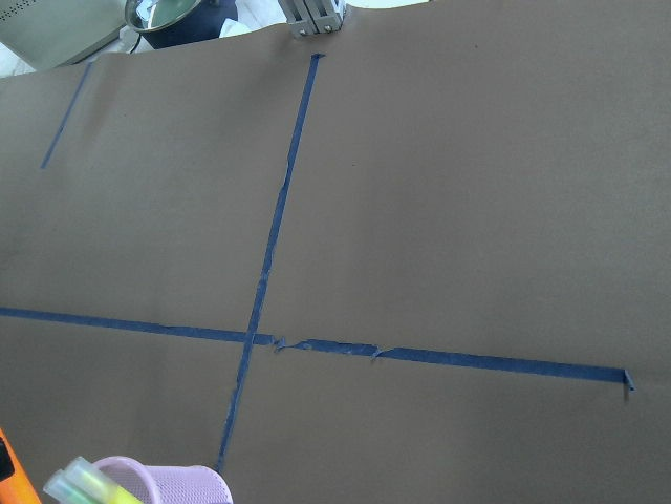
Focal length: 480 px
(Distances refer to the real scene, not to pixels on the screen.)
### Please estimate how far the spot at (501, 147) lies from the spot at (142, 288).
39.5 centimeters

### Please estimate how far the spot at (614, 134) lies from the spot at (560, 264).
12.6 centimeters

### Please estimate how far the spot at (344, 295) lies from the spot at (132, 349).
23.2 centimeters

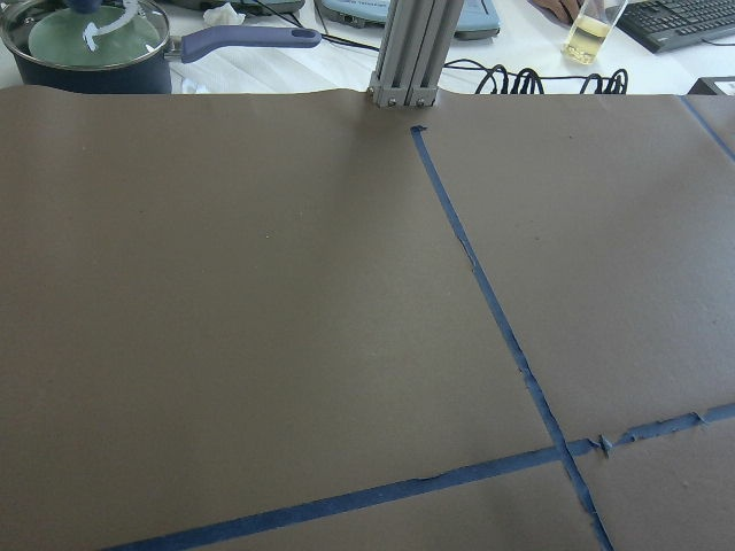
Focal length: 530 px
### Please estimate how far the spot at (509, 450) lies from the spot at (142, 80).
51.3 centimeters

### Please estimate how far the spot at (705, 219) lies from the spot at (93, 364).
58.0 centimeters

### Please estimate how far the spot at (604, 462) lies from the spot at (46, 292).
40.5 centimeters

